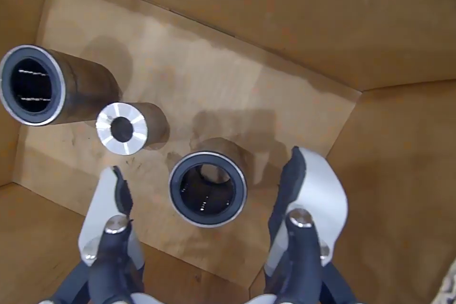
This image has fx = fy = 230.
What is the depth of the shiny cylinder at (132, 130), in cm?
16.0
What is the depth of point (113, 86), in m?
0.198
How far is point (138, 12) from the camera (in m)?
0.185
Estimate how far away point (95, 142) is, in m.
0.220
